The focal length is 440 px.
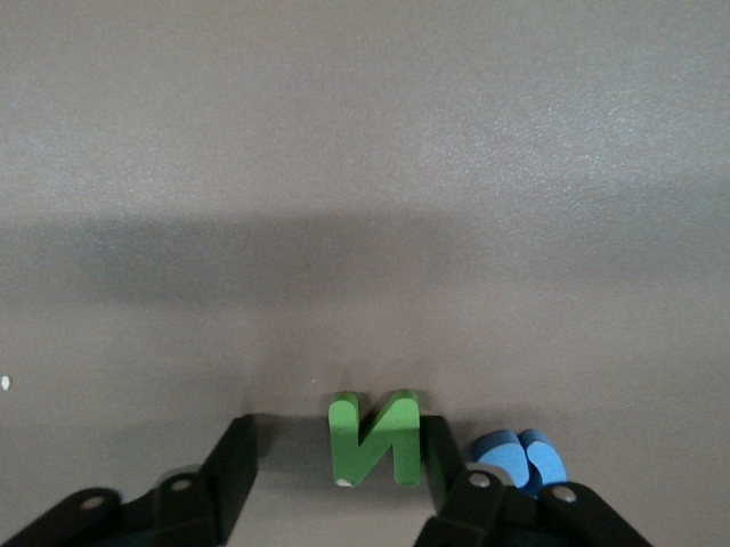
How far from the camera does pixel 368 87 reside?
0.134 meters

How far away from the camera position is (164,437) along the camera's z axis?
0.155 m

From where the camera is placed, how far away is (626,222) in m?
0.137

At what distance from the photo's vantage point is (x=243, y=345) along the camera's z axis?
0.486 ft

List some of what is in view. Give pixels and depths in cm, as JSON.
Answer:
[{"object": "blue letter", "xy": [520, 460], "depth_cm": 14.0}]

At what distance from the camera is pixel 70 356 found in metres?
0.151

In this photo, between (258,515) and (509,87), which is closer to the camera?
(509,87)

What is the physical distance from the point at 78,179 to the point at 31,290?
0.042 metres

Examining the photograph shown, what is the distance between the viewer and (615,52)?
130 mm

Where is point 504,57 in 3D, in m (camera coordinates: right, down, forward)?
(0.041, -0.065, 0.131)

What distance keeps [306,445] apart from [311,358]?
0.104 ft

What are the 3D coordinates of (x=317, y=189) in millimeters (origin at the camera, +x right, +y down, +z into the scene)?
(-16, -27, 139)

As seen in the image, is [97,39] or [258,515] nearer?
[97,39]

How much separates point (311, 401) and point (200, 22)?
0.411ft

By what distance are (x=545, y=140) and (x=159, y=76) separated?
0.396ft

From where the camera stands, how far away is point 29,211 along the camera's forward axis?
14.4 cm

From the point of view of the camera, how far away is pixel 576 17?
128mm
